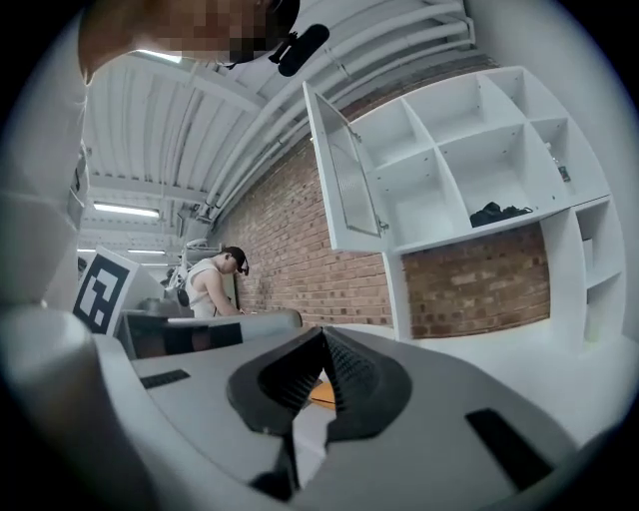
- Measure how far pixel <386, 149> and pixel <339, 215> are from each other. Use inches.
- 28.7 in.
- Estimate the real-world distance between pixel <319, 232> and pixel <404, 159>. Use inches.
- 29.4 in.
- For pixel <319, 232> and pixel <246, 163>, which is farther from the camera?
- Pixel <246, 163>.
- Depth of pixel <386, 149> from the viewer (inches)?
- 28.2 in.
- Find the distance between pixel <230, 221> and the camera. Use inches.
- 91.0 in.
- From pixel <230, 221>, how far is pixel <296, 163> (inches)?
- 66.1 in.
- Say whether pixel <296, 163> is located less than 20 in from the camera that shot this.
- No.
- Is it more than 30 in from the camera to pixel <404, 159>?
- No.
